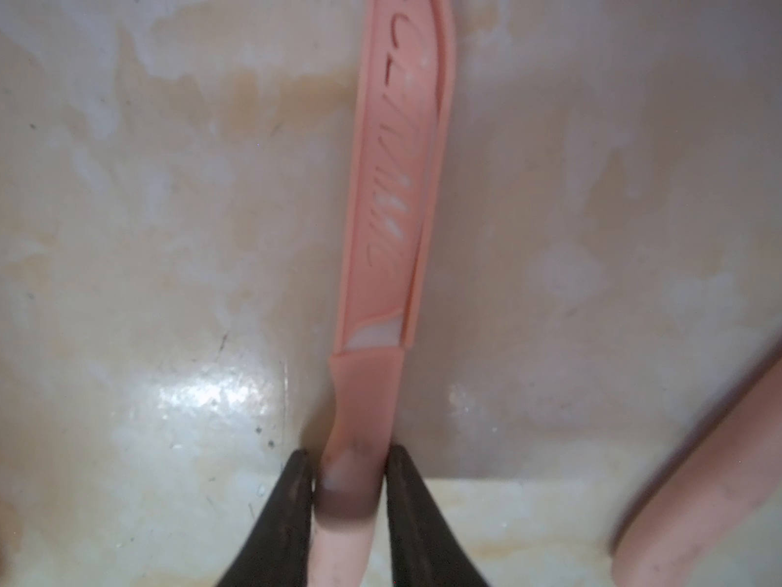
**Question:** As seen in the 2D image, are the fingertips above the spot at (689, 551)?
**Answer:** yes

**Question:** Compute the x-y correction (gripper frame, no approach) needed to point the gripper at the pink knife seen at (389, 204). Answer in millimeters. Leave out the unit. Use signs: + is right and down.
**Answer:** [10, -70]

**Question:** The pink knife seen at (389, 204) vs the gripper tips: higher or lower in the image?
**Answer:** higher

